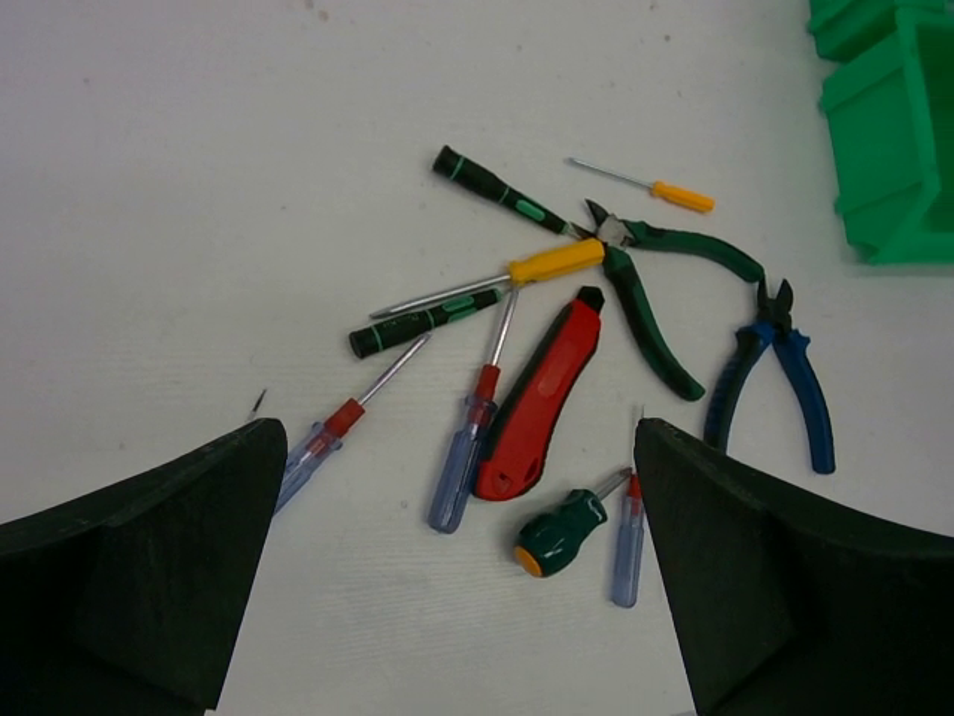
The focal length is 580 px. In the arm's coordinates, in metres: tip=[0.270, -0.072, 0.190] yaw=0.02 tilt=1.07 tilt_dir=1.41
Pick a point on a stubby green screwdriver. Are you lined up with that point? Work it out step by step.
Stubby green screwdriver: pixel (559, 531)
Going straight down, the gripper lands at: (367, 445)
Error right in the picture ≈ 0.109 m
Error up in the picture ≈ -0.050 m
Picture right, in the arm's axes = (cos(yaw), sin(yaw)) = (cos(0.02), sin(0.02)) = (1.000, 0.020)
Picture up, in the arm's axes = (-sin(yaw), cos(yaw)) = (-0.020, 1.000)
Move = error right × picture right + error up × picture up = 0.109 × (1.000, 0.020) + (-0.050) × (-0.020, 1.000) = (0.110, -0.048) m
Target = tip + move = (0.270, -0.072) + (0.110, -0.048) = (0.380, -0.120) m
Length of the move = √(0.110² + (-0.048)²) = 0.120 m
Lined up (within 0.02 m)? 0.120 ≥ 0.02, so no
